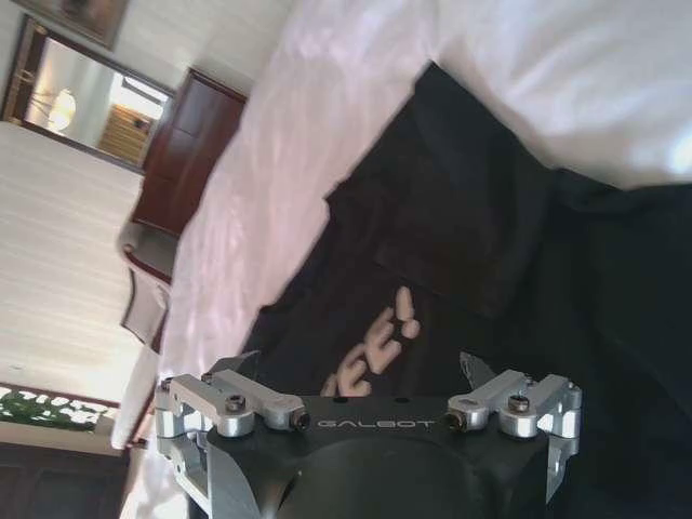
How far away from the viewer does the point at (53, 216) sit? That's 3.34 metres.
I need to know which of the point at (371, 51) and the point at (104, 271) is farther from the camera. The point at (104, 271) is deeper.
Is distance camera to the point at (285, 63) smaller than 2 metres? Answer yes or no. Yes
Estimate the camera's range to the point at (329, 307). Roughly 0.43 metres.
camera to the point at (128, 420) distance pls It's about 3.49 metres away.
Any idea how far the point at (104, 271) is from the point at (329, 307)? About 3.80 metres.
